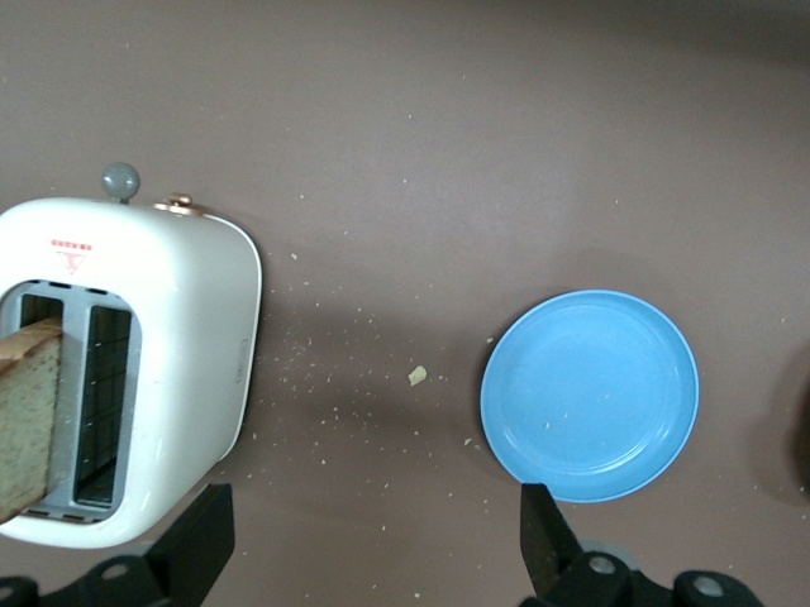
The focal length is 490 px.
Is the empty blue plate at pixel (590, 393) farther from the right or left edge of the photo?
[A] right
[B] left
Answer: [B]
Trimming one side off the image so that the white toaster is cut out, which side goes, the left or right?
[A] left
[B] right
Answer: [A]
